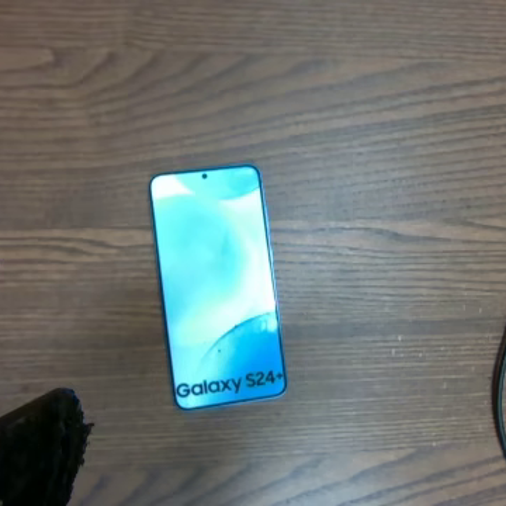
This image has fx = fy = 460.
Operator: After a 10 cm push forward along its pointing axis, is the end effector still shy of the phone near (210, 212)? (yes/no)
Robot: Yes.
Operator: The phone sideways from the fingers: how far? [cm]
Robot: left 6.6
